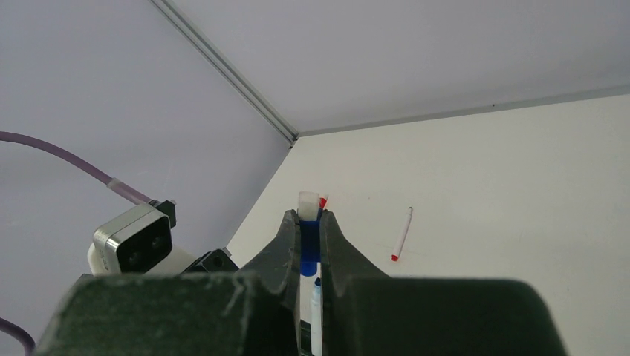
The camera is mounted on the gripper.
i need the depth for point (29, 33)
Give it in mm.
Looking through the camera, point (29, 33) is about 579 millimeters away.
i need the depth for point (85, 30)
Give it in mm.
Looking through the camera, point (85, 30) is about 630 millimeters away.
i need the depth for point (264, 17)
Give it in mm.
Looking through the camera, point (264, 17) is about 601 millimeters away.
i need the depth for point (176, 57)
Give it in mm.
Looking through the camera, point (176, 57) is about 741 millimeters away.
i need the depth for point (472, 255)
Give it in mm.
Looking through the camera, point (472, 255) is about 376 millimeters away.
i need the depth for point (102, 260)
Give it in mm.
Looking through the camera, point (102, 260) is about 223 millimeters away.
